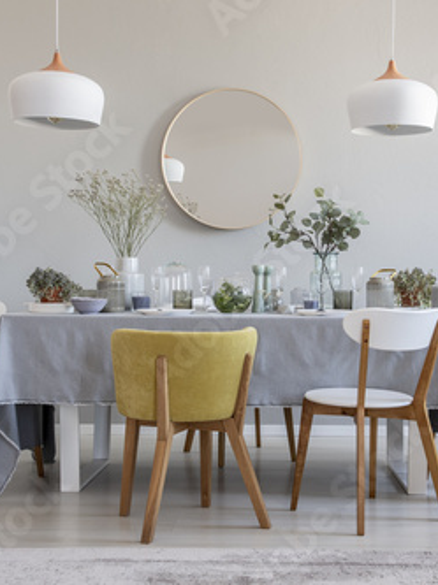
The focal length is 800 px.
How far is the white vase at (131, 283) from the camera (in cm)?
364.5
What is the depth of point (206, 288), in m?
3.678
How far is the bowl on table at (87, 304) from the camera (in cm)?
338.5
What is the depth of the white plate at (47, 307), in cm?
354.9
